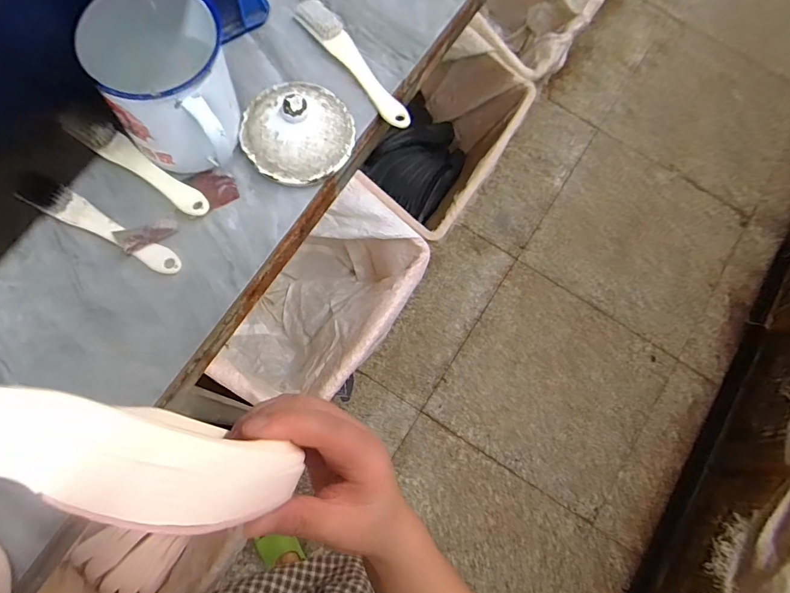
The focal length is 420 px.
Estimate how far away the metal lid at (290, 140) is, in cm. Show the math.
Opposite edges: (238, 134), (356, 134)
Actual span ~ 10.4 cm
Span in the image = 356 - 238 = 118 px
Distance from the camera = focal length * actual span / span in the image = 420 * 10.4 / 118 = 37.0 cm
